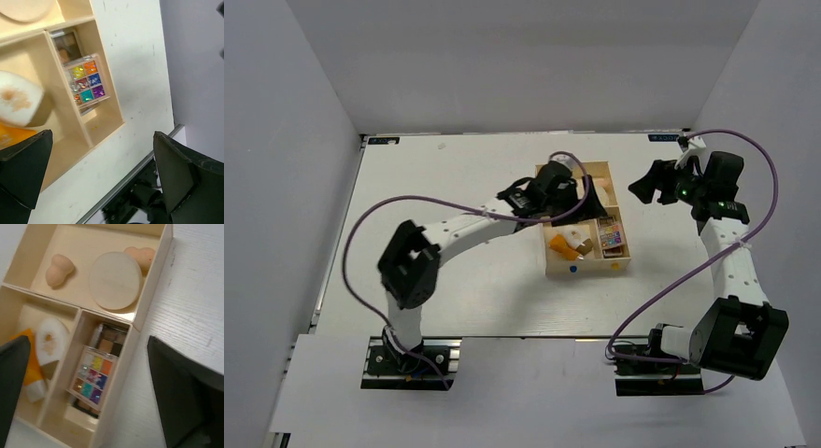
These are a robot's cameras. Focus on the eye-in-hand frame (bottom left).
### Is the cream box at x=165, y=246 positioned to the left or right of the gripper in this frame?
right

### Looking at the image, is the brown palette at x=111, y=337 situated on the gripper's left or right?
right

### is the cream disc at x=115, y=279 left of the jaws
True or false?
false

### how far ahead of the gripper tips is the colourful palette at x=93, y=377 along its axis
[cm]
about 5.3 centimetres

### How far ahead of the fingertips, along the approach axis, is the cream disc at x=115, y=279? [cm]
about 18.3 centimetres

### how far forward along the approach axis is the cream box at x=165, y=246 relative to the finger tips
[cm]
about 21.4 centimetres

